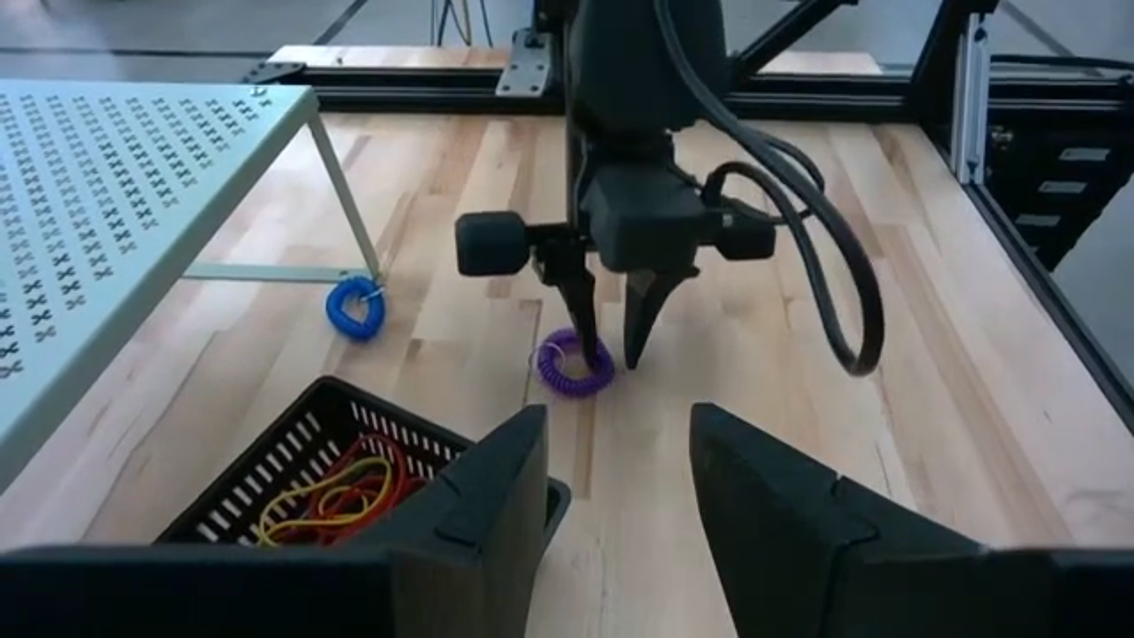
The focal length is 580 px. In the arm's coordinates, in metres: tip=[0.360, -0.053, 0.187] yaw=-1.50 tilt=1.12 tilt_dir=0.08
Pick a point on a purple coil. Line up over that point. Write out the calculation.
Purple coil: pixel (560, 342)
Where the gripper would land: below the picture
Offset right in the picture: about -0.022 m
Offset up in the picture: about 0.199 m
Picture right, in the arm's axes = (cos(yaw), sin(yaw)) = (cos(-1.50), sin(-1.50)) = (0.071, -0.997)
Picture up, in the arm's axes = (-sin(yaw), cos(yaw)) = (0.997, 0.071)
Move = offset right * picture right + offset up * picture up = -0.022 * (0.071, -0.997) + 0.199 * (0.997, 0.071) = (0.197, 0.036) m
Goal = tip + move = (0.360, -0.053) + (0.197, 0.036) = (0.557, -0.017) m
Distance to move = sqrt(0.197^2 + 0.036^2) = 0.200 m
Lined up already (within 0.02 m)? 0.200 >= 0.02, so no
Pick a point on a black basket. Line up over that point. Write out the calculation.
Black basket: pixel (337, 413)
Where the gripper would land: below the picture
Offset right in the picture: about -0.142 m
Offset up in the picture: about 0.119 m
Picture right, in the arm's axes = (cos(yaw), sin(yaw)) = (cos(-1.50), sin(-1.50)) = (0.071, -0.997)
Picture up, in the arm's axes = (-sin(yaw), cos(yaw)) = (0.997, 0.071)
Move = offset right * picture right + offset up * picture up = -0.142 * (0.071, -0.997) + 0.119 * (0.997, 0.071) = (0.109, 0.150) m
Goal = tip + move = (0.360, -0.053) + (0.109, 0.150) = (0.469, 0.097) m
Distance to move = sqrt(0.109^2 + 0.150^2) = 0.185 m
Lined up already (within 0.02 m)? 0.185 >= 0.02, so no
